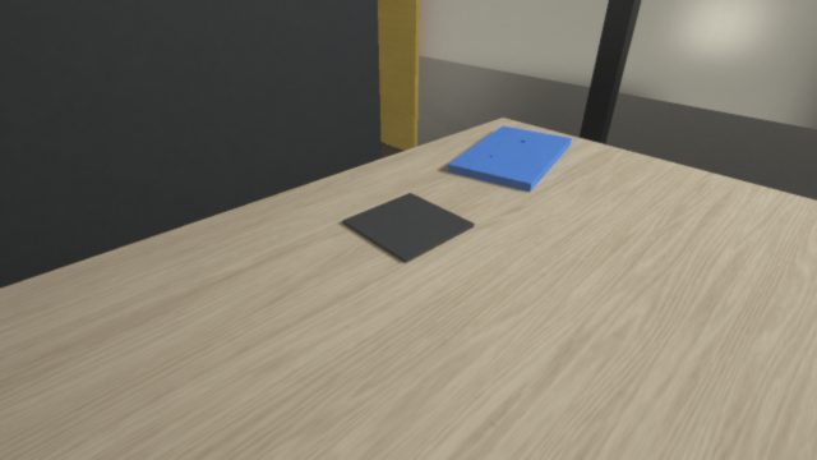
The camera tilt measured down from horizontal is 31°.
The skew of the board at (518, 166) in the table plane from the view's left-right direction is 58°.
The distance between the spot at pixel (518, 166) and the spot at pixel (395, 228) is 21.3 cm.
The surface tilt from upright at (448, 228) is 89°.
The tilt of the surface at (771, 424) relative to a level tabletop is 0°.
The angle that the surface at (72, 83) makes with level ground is 90°.
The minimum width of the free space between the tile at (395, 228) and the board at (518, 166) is 8.5 cm.
